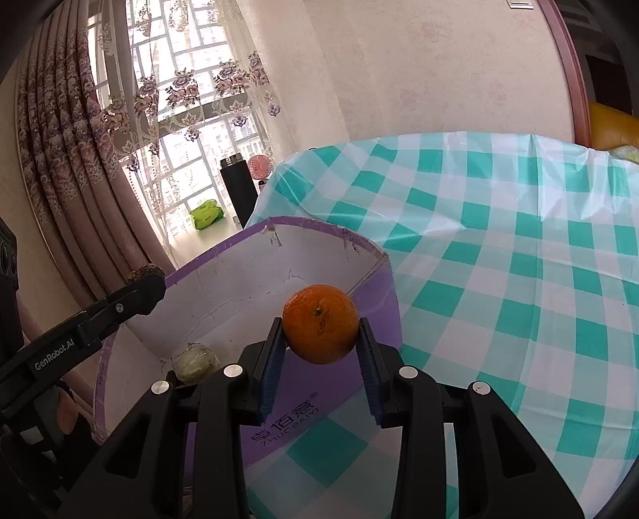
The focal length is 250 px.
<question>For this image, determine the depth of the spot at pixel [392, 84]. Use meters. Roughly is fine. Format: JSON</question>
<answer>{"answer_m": 0.77}</answer>
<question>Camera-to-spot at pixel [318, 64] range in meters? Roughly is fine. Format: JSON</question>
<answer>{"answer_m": 0.69}</answer>
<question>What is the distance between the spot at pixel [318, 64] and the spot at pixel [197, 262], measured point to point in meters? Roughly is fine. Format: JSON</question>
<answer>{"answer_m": 0.84}</answer>
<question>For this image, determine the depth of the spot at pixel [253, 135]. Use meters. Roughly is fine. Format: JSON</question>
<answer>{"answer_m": 1.13}</answer>
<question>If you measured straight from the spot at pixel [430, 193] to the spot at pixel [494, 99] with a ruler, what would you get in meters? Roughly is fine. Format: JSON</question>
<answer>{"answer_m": 0.53}</answer>
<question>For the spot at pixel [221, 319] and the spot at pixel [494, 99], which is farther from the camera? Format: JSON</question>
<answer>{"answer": "spot at pixel [494, 99]"}</answer>
